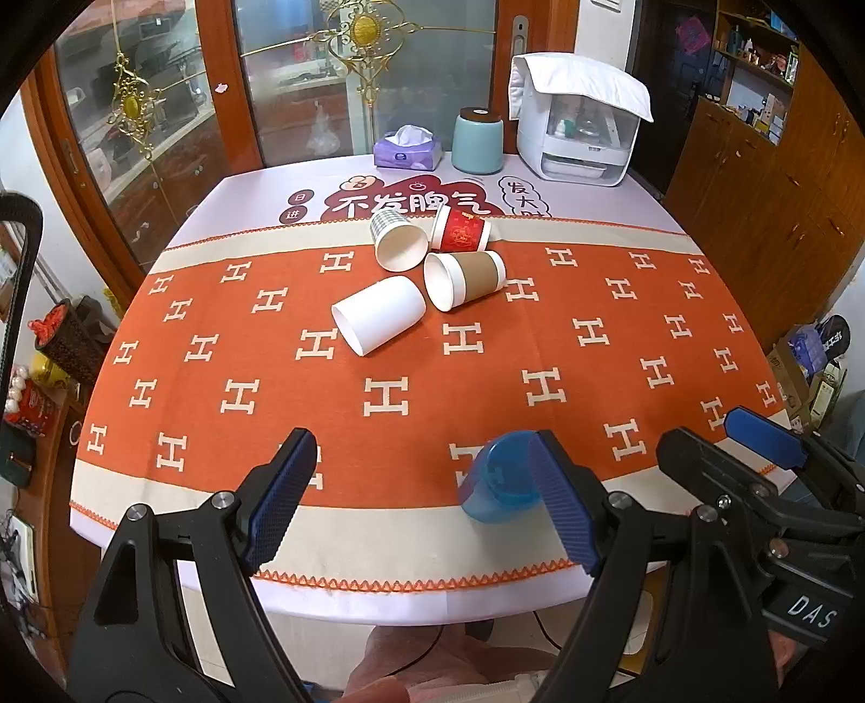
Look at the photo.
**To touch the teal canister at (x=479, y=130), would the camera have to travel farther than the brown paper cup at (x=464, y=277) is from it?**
yes

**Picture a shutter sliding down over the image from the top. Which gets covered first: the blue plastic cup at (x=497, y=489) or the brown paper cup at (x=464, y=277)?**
the brown paper cup

